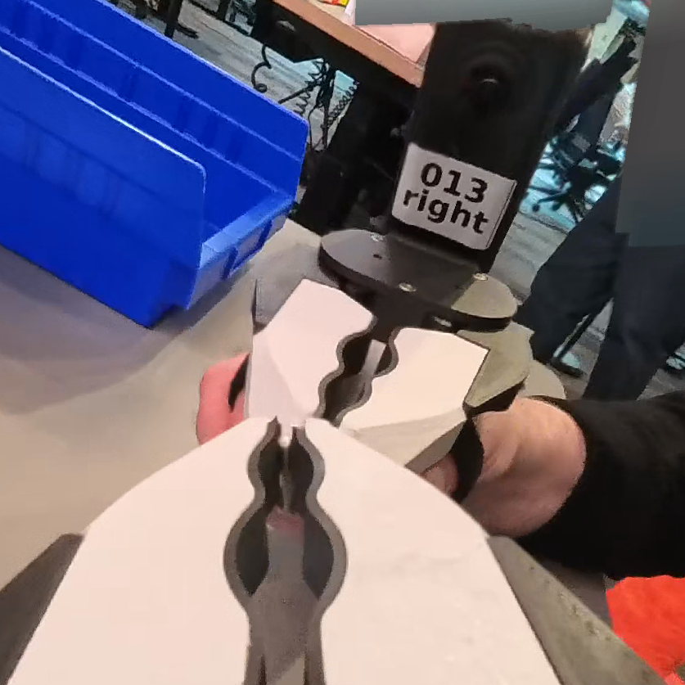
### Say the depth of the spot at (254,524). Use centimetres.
9.3 cm

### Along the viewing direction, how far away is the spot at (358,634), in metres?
0.074 m

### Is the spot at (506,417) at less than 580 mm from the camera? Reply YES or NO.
YES

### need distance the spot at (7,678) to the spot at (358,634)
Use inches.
1.6 in

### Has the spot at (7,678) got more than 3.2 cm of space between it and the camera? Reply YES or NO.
YES

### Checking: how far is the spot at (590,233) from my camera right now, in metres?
2.291 m

